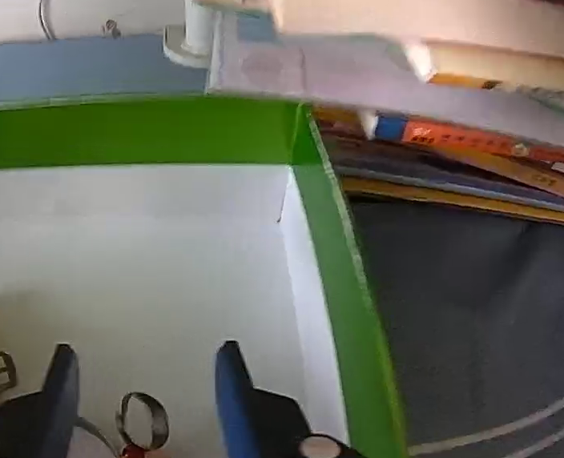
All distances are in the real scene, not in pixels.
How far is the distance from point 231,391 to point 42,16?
1.321 feet

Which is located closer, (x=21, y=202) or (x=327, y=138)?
(x=21, y=202)

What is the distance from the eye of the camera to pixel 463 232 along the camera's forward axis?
242 mm

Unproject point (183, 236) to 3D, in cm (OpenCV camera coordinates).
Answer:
(-4.5, 0.3, 22.0)

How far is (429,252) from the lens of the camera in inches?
9.08

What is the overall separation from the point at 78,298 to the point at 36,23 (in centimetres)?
31.2

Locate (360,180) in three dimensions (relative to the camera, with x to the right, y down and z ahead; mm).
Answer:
(39, -23, 239)

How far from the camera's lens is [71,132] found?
18.2 centimetres

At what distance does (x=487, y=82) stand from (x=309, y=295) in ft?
0.354

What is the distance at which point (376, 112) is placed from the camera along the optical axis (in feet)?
0.634

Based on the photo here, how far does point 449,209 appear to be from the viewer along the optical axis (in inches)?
9.82

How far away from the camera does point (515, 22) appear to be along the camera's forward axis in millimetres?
162

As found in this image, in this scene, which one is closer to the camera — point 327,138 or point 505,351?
point 505,351

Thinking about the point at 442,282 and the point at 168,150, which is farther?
the point at 442,282

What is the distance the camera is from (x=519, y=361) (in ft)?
0.656

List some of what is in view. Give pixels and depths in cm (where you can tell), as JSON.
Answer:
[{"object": "dark ring", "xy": [143, 418]}, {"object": "box", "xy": [38, 138], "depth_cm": 18.0}]

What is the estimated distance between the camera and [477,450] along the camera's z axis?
0.176m

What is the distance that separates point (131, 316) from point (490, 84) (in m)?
0.172
